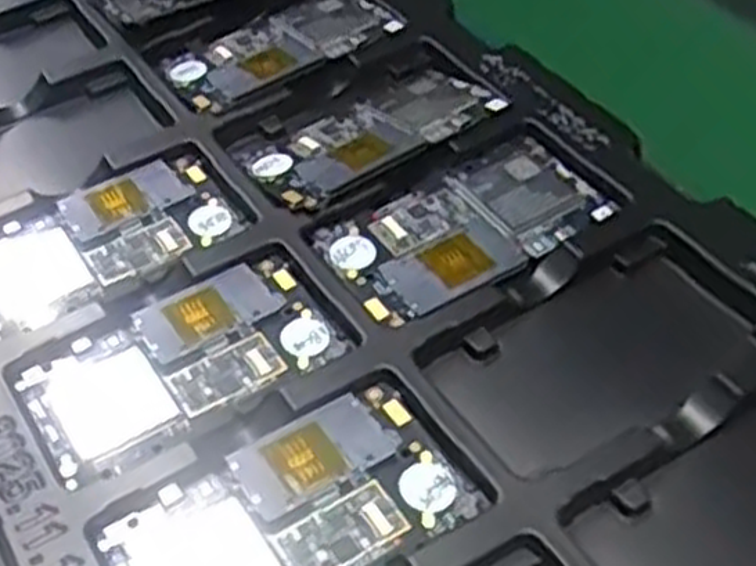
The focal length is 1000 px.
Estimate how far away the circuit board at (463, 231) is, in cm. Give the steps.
Opposite edges: (351, 287), (580, 175)
Real size ≈ 11.4 cm
Size in pixels = √((580 - 351)² + (287 - 175)²) = 255 px
Depth = focal length × real size / size in pixels = 1000 × 11.4 / 255 = 44.7 cm
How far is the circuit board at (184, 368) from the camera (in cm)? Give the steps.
Opposite edges: (38, 436), (315, 288)
Real size ≈ 12.9 cm
Size in pixels = √((315 - 38)² + (436 - 288)²) = 314 px
Depth = focal length × real size / size in pixels = 1000 × 12.9 / 314 = 41.1 cm
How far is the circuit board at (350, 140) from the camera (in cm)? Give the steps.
Opposite edges: (270, 194), (476, 83)
Real size ≈ 11.6 cm
Size in pixels = √((476 - 270)² + (194 - 83)²) = 234 px
Depth = focal length × real size / size in pixels = 1000 × 11.6 / 234 = 49.6 cm
